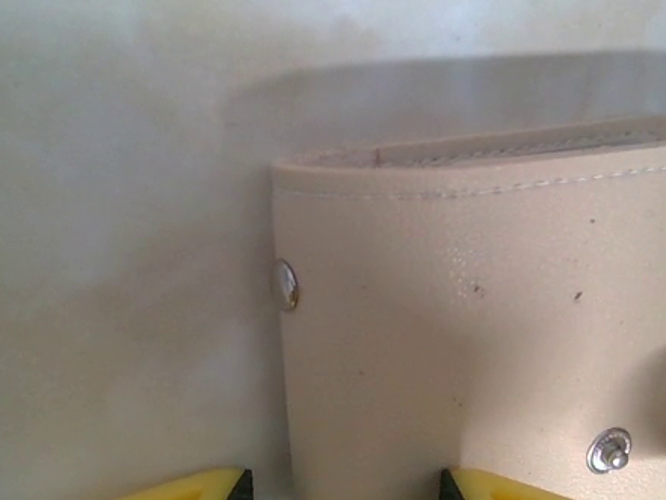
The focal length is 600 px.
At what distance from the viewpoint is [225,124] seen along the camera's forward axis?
7.8 cm

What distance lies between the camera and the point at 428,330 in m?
0.078

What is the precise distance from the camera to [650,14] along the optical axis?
0.329 feet

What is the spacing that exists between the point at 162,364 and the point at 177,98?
36mm

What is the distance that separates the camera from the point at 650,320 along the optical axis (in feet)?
0.296

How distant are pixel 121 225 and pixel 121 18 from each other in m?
0.025

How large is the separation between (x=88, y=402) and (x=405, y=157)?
2.22 inches

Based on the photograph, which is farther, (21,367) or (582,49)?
(582,49)

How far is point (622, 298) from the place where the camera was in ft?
0.284

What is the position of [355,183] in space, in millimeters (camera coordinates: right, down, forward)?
(3, -8, 71)

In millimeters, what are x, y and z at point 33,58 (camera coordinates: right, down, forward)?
(-34, -22, 69)

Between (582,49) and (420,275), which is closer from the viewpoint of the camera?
(420,275)

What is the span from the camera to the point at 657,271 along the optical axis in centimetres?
8.7

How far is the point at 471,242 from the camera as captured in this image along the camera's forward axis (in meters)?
0.075

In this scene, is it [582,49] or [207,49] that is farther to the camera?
[582,49]

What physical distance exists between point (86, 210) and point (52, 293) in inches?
0.45

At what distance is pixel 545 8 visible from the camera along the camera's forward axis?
9.2cm

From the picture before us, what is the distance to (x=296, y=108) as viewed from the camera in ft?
0.267

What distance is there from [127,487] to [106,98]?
0.054 metres

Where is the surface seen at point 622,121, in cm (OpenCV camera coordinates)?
(5.1, -2.2, 10.3)

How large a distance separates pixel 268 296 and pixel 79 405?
29 mm
